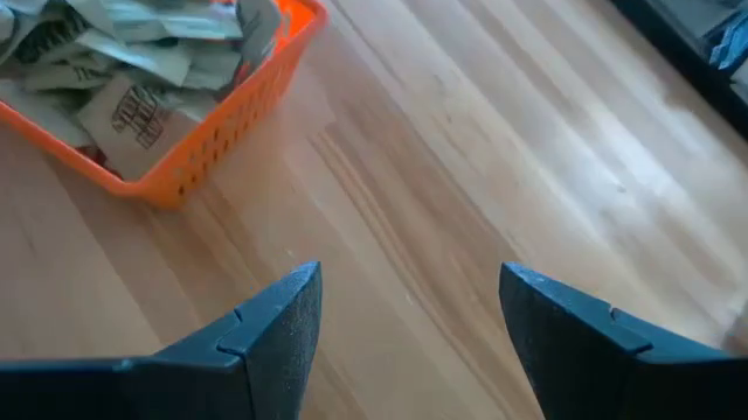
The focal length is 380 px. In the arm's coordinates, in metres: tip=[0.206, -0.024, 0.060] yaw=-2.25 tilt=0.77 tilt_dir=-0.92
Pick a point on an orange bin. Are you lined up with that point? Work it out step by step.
Orange bin: pixel (178, 174)
Spot straight below the gripper: (364, 310)
Gap right in the image: about -0.078 m
Gap up in the image: about 0.040 m
Image right, in the arm's axes = (cos(yaw), sin(yaw)) = (cos(-2.25), sin(-2.25)) = (-0.628, -0.778)
Image up, in the arm's axes = (-sin(yaw), cos(yaw)) = (0.778, -0.628)
Move = gap right * image right + gap up * image up = -0.078 * (-0.628, -0.778) + 0.040 * (0.778, -0.628) = (0.080, 0.036) m
New position = tip + move = (0.206, -0.024) + (0.080, 0.036) = (0.286, 0.012) m
Distance to move = sqrt(0.080^2 + 0.036^2) = 0.088 m
Lined up (within 0.02 m)? 0.088 >= 0.02, so no
